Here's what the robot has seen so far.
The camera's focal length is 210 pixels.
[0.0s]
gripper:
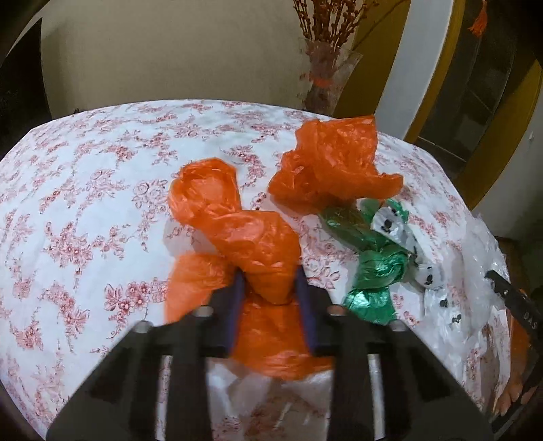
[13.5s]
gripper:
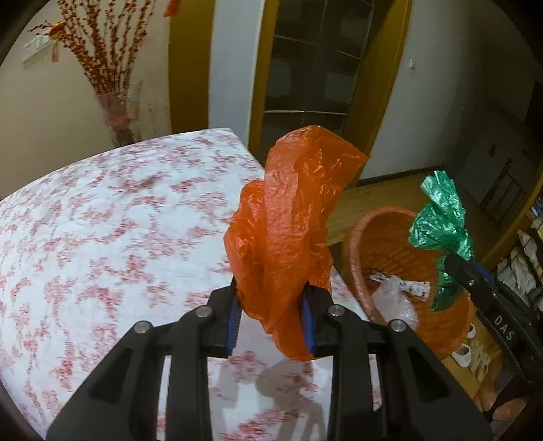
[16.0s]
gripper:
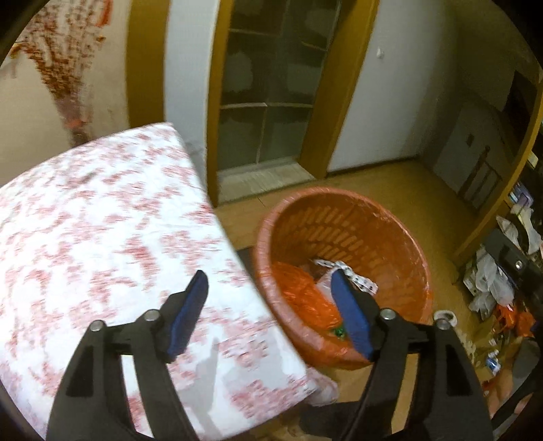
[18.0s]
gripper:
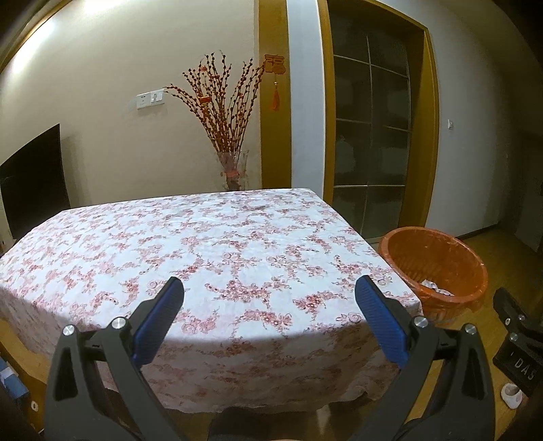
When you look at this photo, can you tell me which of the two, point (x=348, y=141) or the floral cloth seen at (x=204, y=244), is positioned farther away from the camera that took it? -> Point (x=348, y=141)
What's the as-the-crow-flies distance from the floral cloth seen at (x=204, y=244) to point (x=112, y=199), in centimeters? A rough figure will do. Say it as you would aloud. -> One hundred six centimetres
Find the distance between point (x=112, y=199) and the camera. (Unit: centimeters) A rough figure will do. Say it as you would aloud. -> One hundred one centimetres
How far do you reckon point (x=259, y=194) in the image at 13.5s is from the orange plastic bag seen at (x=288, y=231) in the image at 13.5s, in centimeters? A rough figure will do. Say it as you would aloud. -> Three centimetres
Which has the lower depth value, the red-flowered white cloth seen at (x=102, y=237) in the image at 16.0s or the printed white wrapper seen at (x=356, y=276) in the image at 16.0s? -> The red-flowered white cloth
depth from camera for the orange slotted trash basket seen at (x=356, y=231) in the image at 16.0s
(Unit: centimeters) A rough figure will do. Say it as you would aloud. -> Thirty-nine centimetres
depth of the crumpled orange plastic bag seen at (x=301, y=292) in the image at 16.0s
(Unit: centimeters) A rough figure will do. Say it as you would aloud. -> Thirty-one centimetres
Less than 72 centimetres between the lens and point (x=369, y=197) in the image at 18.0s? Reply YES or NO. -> NO
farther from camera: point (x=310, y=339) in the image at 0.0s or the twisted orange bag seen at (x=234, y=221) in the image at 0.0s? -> The twisted orange bag seen at (x=234, y=221) in the image at 0.0s
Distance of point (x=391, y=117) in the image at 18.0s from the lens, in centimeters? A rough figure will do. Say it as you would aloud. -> One hundred thirty-four centimetres
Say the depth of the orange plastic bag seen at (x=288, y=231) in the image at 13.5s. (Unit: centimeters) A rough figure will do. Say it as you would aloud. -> Nine centimetres
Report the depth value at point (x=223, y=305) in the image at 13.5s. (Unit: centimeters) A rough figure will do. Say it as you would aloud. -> Eight centimetres
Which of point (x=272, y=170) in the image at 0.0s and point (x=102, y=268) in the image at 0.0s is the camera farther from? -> Point (x=272, y=170) in the image at 0.0s
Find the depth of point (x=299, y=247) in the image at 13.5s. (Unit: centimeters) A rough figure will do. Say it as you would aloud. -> Nine centimetres
